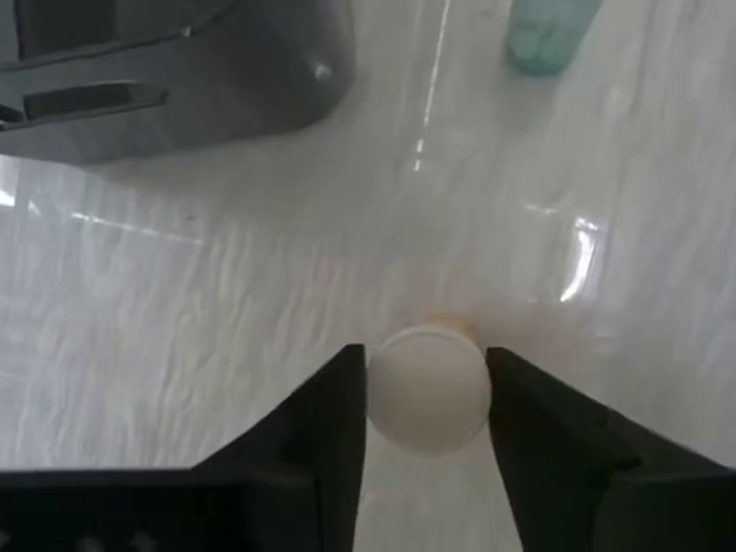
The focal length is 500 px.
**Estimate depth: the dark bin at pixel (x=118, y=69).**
9.9 centimeters

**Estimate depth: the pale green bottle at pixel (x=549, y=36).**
14.5 centimeters

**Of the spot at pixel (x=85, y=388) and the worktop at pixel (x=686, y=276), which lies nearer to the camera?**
the worktop at pixel (x=686, y=276)

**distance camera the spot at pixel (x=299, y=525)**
5.2 centimeters

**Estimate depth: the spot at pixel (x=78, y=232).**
18.3 centimeters

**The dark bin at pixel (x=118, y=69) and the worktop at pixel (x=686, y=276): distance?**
15.9 centimeters

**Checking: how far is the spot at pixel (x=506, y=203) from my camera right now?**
15.6 centimeters

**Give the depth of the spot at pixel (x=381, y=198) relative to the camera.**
16.4 centimeters

